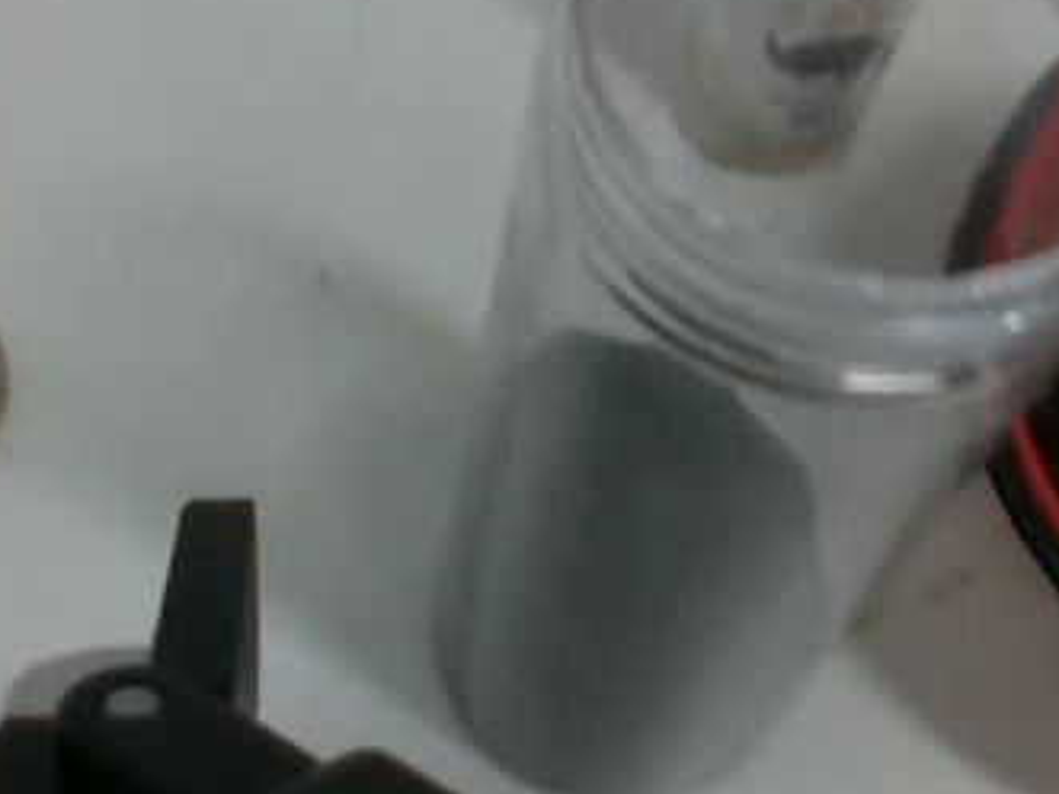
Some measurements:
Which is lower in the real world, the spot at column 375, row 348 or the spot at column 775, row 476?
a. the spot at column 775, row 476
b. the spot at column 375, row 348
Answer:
b. the spot at column 375, row 348
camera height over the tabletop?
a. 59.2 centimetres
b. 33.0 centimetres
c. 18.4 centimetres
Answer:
b. 33.0 centimetres
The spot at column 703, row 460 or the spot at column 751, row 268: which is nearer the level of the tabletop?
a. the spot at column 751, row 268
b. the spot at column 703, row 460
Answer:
b. the spot at column 703, row 460
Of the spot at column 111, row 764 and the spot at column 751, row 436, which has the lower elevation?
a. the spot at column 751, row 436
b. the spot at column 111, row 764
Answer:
a. the spot at column 751, row 436
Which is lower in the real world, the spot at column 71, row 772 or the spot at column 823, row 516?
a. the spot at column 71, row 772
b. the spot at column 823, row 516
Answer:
b. the spot at column 823, row 516
